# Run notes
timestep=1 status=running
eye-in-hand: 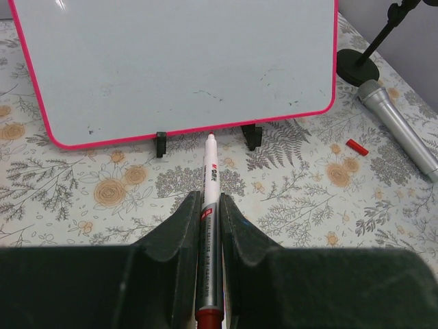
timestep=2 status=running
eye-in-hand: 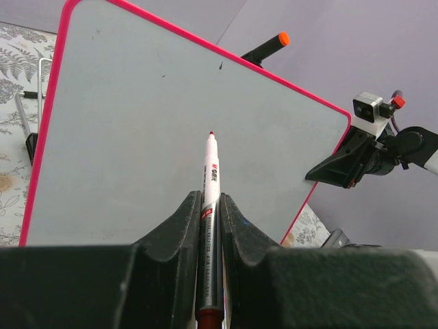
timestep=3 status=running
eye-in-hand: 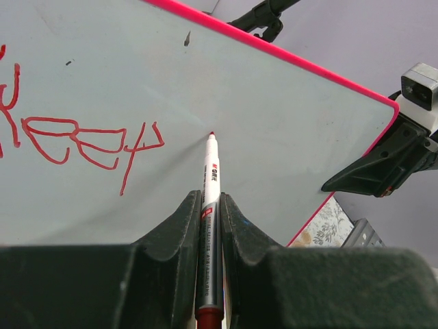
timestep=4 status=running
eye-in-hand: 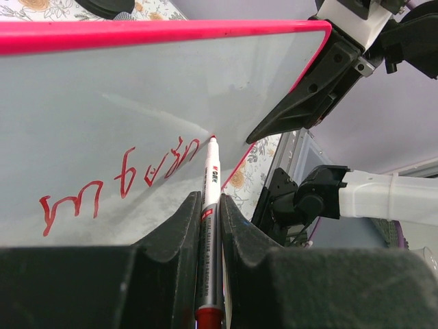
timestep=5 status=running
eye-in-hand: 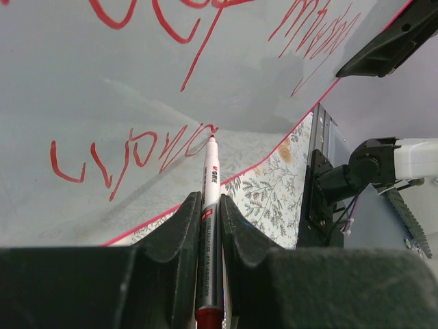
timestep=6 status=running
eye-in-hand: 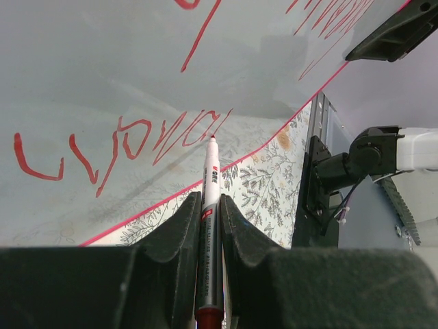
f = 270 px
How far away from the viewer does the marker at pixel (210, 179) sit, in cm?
15.1 centimetres
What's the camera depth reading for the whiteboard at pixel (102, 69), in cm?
7.6 centimetres
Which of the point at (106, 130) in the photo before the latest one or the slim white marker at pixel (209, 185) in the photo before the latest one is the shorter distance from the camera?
the point at (106, 130) in the photo before the latest one
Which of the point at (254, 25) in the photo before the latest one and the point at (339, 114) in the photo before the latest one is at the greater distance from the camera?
the point at (339, 114) in the photo before the latest one
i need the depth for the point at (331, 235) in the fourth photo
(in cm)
61.7 centimetres
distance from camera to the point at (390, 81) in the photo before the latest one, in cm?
63.1 centimetres
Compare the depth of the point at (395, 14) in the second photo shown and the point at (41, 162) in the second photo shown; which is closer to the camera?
the point at (41, 162) in the second photo shown
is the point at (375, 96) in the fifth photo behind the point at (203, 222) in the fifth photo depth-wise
yep
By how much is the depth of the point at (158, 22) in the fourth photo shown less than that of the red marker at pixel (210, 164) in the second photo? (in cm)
7.2 centimetres
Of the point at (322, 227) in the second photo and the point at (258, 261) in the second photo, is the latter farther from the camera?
nope
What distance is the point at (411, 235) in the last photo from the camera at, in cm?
81.6 centimetres
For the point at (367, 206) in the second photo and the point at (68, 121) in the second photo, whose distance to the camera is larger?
the point at (367, 206) in the second photo
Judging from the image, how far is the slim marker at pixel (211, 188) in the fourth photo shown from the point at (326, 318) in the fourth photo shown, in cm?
11.4 centimetres
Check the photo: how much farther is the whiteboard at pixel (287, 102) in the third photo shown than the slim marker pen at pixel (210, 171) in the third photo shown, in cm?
5.6 centimetres
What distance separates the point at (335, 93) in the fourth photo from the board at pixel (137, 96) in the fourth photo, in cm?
24.2 centimetres
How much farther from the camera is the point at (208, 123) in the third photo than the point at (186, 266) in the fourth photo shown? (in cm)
12.3 centimetres
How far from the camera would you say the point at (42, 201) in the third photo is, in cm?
17.3 centimetres
